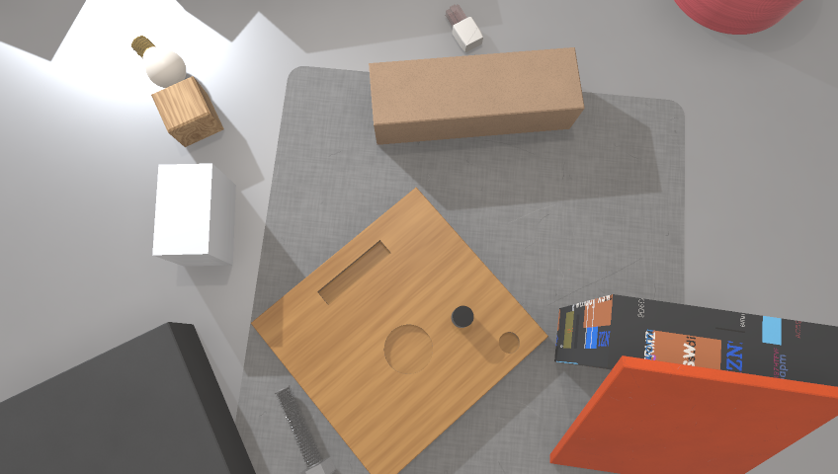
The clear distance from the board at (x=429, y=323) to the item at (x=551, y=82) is 0.04 metres.
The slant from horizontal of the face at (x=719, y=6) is 90 degrees.
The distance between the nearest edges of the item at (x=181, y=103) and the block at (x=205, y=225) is 0.03 metres.
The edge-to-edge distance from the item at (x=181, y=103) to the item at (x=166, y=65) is 0.01 metres.
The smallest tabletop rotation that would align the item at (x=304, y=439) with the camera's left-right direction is 63 degrees.
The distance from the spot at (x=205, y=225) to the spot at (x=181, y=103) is 0.10 metres.
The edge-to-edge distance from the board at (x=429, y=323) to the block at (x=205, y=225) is 0.04 metres.
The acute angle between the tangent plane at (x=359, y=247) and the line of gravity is 89 degrees.
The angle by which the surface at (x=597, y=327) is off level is 90 degrees.
